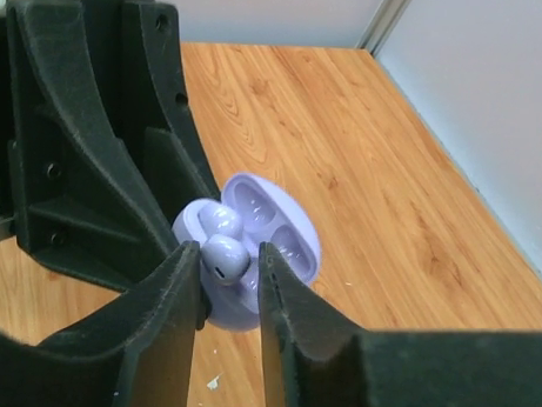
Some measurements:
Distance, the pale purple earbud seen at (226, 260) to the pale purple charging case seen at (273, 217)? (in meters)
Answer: approx 0.024 meters
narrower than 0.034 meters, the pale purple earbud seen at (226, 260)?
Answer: Yep.
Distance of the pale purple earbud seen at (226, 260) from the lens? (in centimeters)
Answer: About 15.0 centimeters.
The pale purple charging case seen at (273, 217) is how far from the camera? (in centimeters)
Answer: I'd say 16.2 centimeters.
